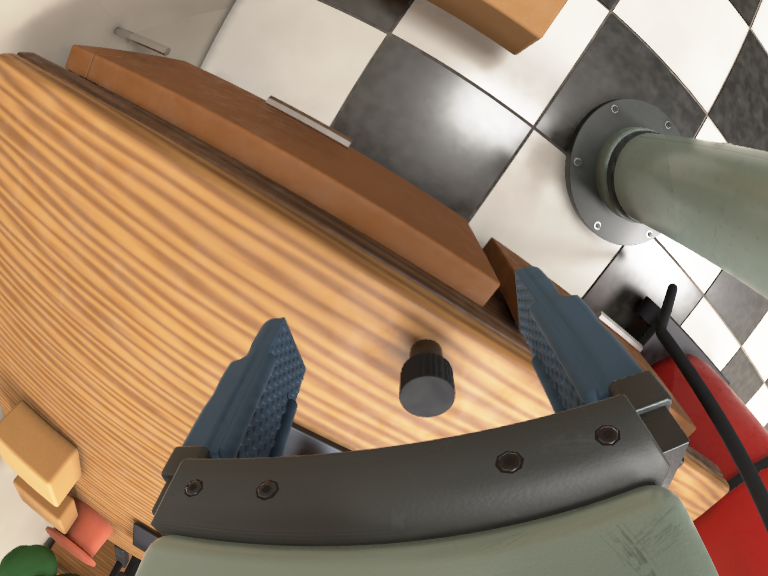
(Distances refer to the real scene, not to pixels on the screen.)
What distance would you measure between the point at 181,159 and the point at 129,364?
32.1 cm

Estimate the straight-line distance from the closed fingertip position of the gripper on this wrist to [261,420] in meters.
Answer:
0.069

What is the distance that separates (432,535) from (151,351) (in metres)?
0.517

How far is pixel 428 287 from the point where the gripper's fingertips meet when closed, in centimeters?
28.1

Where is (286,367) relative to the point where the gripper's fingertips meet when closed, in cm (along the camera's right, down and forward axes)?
(-4.6, 1.7, -1.1)

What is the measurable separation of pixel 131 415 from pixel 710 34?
1929 mm

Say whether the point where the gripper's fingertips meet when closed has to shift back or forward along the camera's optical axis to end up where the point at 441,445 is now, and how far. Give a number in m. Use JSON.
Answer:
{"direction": "back", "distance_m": 0.091}

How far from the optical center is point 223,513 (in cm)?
5.6

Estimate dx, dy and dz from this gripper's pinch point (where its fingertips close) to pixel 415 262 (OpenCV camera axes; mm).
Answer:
(39, -52, 403)

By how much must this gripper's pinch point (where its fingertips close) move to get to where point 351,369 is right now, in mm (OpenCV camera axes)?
(-45, 79, 271)

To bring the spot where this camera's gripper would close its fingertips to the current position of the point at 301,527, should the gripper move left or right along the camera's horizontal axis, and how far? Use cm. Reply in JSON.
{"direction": "left", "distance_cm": 2.1}

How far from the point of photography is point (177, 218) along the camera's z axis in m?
0.363

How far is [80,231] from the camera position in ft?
1.242

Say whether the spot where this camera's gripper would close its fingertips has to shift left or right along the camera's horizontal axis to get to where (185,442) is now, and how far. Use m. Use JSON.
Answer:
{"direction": "left", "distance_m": 0.064}

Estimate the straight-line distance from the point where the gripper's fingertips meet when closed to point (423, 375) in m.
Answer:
0.189

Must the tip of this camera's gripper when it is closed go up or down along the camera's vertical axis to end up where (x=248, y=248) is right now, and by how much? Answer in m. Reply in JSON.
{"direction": "up", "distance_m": 0.056}

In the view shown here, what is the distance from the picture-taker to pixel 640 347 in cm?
75.5

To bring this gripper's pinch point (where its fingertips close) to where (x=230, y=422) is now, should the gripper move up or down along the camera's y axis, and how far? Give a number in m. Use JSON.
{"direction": "down", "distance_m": 0.024}

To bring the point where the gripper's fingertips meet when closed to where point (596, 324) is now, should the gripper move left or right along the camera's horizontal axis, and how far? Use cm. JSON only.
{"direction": "right", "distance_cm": 5.3}

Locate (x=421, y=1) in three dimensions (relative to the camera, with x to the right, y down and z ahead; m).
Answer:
(0.107, -0.817, 0.851)
